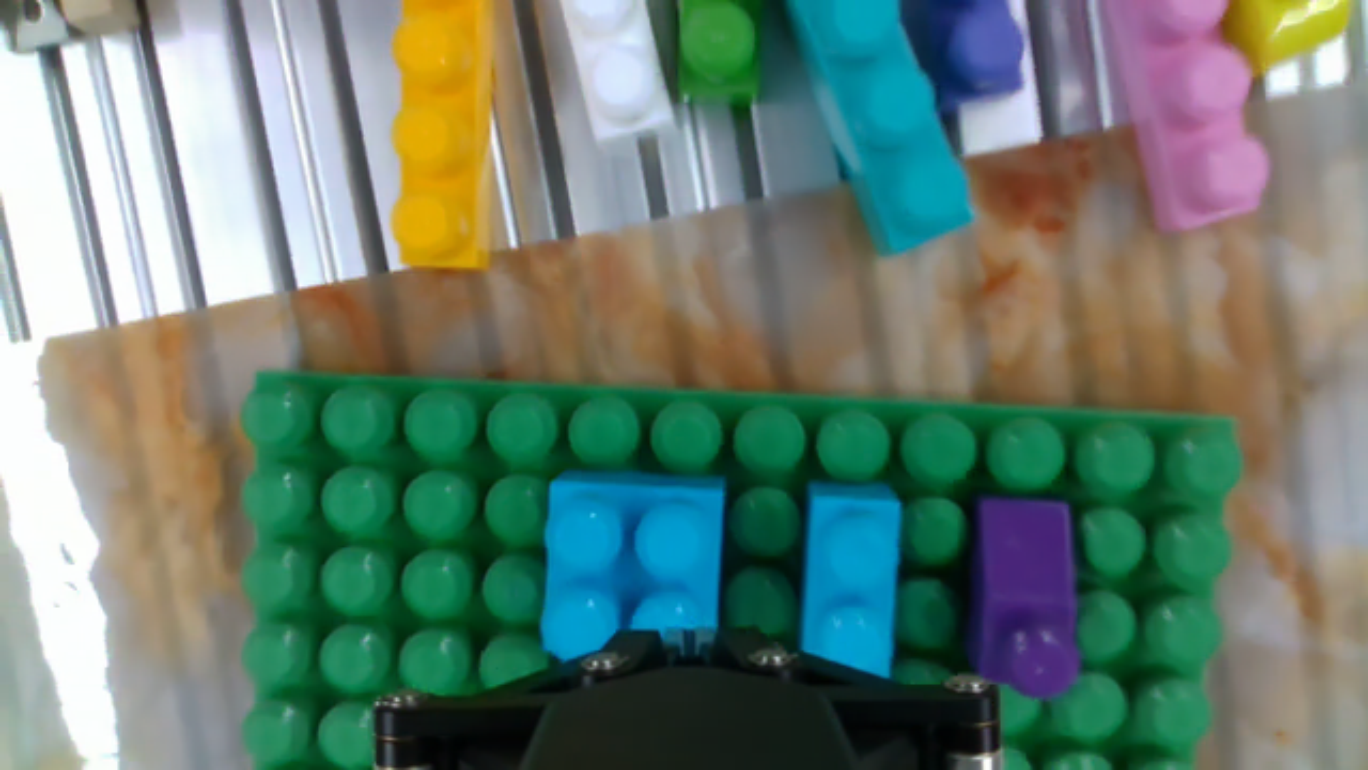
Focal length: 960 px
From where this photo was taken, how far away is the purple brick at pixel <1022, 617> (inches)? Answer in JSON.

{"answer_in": 13.6}

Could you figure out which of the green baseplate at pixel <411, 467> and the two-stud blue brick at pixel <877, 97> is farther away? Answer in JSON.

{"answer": "green baseplate"}

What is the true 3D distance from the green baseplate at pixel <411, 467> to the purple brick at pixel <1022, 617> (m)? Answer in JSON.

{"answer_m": 0.240}

